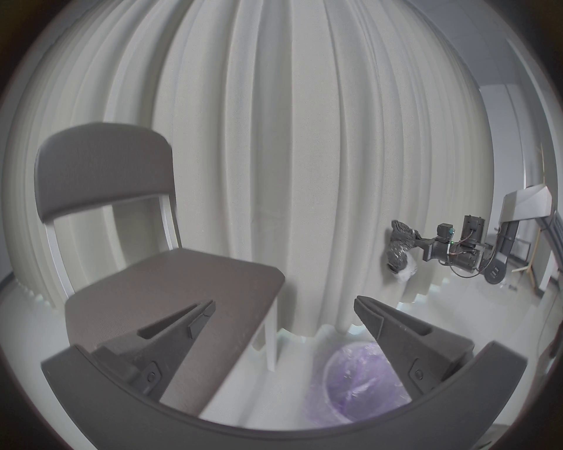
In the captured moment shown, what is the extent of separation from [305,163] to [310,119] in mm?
133

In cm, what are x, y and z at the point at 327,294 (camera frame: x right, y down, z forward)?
(18.0, 26.7, 54.1)

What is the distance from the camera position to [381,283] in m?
0.538

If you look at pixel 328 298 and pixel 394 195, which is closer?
pixel 394 195

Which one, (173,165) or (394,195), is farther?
(394,195)

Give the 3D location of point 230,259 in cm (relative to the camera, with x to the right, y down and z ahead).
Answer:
(-12.3, 8.7, 36.4)

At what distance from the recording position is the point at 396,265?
38.2cm

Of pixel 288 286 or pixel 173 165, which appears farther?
pixel 288 286

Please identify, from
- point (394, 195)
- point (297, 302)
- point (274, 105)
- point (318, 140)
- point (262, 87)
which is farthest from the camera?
point (297, 302)

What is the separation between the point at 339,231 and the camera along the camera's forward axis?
1.662ft

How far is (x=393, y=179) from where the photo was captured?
430mm

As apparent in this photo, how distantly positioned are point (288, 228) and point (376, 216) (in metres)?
0.282

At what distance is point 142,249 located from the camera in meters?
0.388

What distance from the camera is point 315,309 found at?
0.505 metres

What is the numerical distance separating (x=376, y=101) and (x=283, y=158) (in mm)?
345

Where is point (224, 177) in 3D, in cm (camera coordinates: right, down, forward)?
(-17.1, -14.4, 43.7)

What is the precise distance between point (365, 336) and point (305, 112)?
3.017 ft

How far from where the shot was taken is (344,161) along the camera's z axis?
445 millimetres

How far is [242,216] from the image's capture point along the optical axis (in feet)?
1.199

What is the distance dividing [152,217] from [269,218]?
390 mm

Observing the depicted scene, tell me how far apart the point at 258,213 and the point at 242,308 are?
0.228 meters

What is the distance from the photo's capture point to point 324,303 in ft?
1.751

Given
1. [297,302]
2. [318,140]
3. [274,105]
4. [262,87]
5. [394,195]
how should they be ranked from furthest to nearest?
[297,302] > [394,195] > [318,140] > [274,105] > [262,87]
